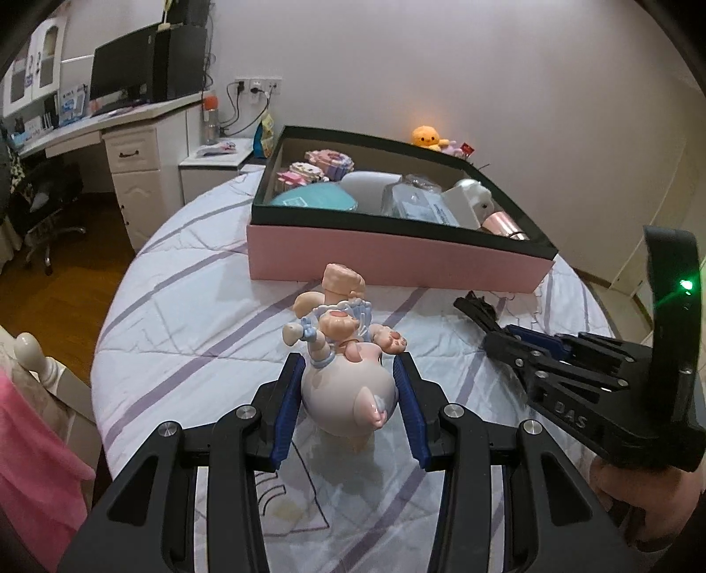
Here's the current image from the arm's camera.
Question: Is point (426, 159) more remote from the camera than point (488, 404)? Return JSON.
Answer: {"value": true}

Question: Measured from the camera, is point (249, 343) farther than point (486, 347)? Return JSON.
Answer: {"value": false}

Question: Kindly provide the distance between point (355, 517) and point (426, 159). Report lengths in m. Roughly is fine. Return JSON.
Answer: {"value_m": 0.42}

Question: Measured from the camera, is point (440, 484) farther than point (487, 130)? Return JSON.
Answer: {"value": false}

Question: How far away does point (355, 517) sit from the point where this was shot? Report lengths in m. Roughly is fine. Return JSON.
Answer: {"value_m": 0.09}

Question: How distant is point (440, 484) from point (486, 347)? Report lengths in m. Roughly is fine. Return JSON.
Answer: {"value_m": 0.10}

